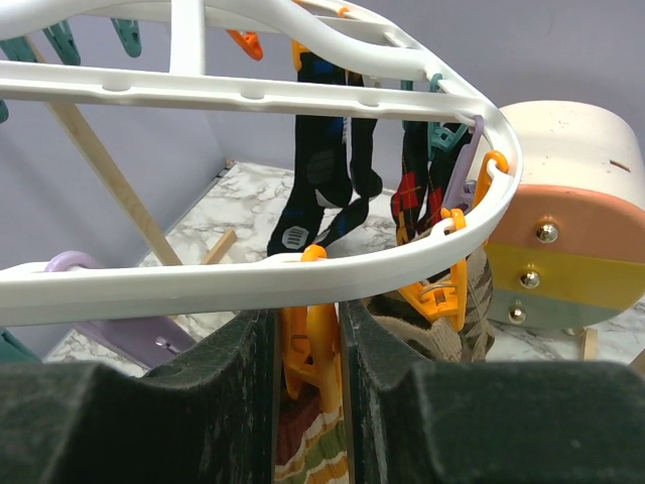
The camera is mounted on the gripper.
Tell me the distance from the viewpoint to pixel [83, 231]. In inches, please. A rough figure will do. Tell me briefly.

The estimated depth of pixel [83, 231] from the camera is 28 in.

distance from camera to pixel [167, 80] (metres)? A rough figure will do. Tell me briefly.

Looking through the camera, pixel [167, 80] is about 0.18 m away.

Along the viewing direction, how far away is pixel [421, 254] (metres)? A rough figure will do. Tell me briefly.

The distance between the lens and pixel [421, 254] is 0.12 m.

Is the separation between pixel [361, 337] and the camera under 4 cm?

No

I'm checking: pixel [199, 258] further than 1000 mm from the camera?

No

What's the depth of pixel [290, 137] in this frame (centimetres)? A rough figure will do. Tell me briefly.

The estimated depth of pixel [290, 137] from the camera is 81 cm.

